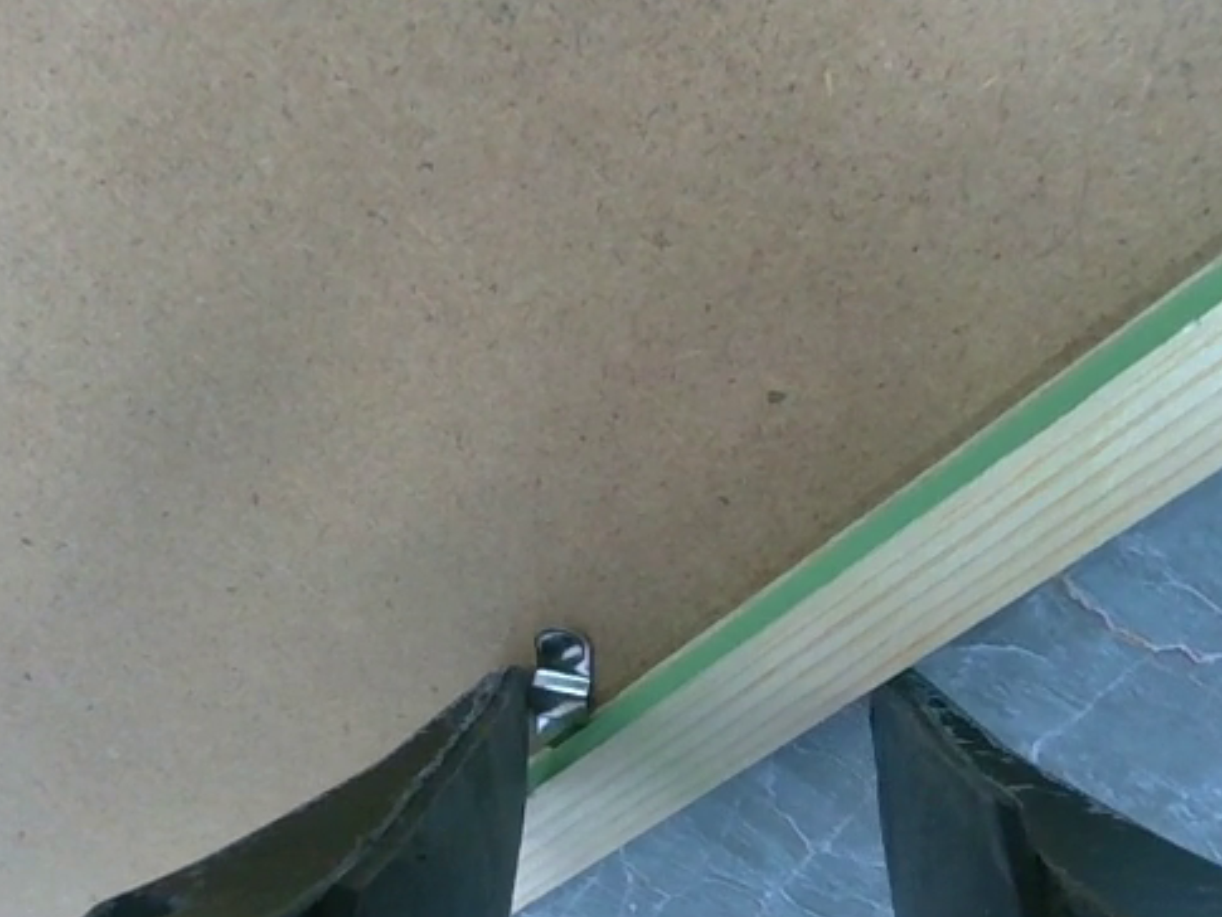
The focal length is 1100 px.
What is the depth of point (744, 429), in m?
0.130
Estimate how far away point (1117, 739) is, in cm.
15.5
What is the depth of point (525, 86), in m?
0.110
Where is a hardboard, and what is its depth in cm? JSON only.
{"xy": [288, 318], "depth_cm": 12.9}
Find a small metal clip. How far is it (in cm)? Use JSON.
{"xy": [563, 683], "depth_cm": 15.0}
